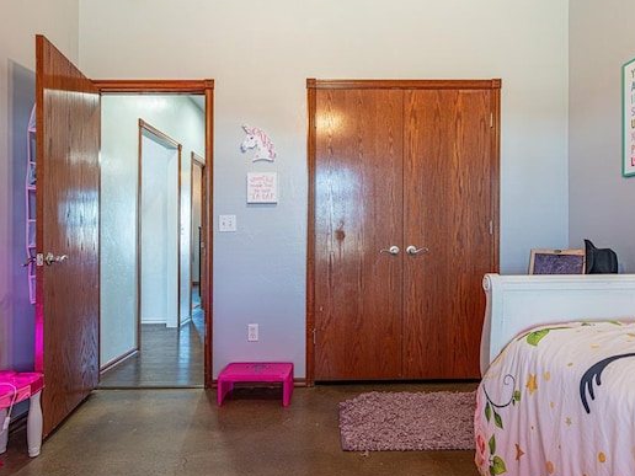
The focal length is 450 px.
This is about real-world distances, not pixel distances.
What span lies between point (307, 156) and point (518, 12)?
1.70m

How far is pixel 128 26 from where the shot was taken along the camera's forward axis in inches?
112

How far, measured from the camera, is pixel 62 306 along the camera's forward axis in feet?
7.43

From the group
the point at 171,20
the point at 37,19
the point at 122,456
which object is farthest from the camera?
the point at 171,20

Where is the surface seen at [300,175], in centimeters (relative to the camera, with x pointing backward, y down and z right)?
(-291, -41, -11)

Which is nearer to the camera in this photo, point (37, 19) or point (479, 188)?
point (37, 19)

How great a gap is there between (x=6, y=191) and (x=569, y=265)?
3101mm

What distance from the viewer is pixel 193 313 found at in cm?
573

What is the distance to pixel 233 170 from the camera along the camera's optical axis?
2881 mm

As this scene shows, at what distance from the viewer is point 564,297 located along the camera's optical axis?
60.9 inches

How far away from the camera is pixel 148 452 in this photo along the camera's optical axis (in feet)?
6.68

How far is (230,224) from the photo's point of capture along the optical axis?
2890 mm

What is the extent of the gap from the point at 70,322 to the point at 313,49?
222 cm

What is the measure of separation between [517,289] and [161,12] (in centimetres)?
270

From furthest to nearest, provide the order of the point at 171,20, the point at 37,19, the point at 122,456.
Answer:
the point at 171,20 > the point at 37,19 > the point at 122,456

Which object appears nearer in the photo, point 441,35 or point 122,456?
point 122,456

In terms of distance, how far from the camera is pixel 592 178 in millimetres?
2826

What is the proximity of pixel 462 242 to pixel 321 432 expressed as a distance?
1516mm

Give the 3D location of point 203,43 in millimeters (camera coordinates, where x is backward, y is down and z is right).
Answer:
(-2866, -1273, -748)

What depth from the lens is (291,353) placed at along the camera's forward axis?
2.93 metres

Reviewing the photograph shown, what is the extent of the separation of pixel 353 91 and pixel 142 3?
150cm

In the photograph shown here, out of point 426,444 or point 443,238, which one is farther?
point 443,238

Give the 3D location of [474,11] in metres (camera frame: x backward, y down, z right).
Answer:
(-2.98, -1.50, 1.03)
